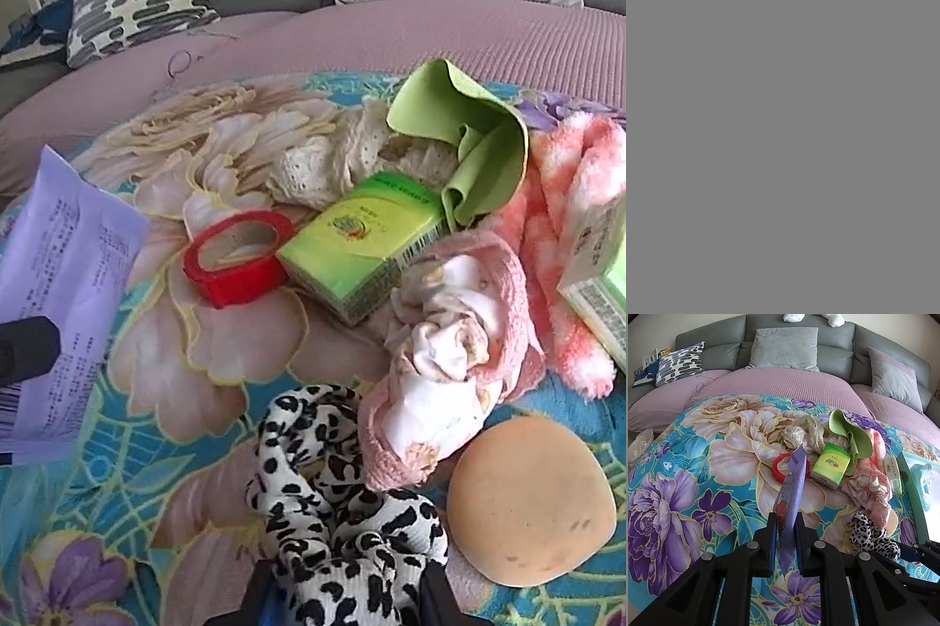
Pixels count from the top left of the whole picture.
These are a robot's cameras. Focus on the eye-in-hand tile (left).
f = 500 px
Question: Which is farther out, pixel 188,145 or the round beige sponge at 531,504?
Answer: pixel 188,145

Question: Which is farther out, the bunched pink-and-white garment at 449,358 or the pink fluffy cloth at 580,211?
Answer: the pink fluffy cloth

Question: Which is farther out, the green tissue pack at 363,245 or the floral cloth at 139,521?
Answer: the green tissue pack

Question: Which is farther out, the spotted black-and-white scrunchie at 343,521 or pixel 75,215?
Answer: pixel 75,215

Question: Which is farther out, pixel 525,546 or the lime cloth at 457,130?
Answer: the lime cloth at 457,130

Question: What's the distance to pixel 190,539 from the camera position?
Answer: roughly 15.0 cm

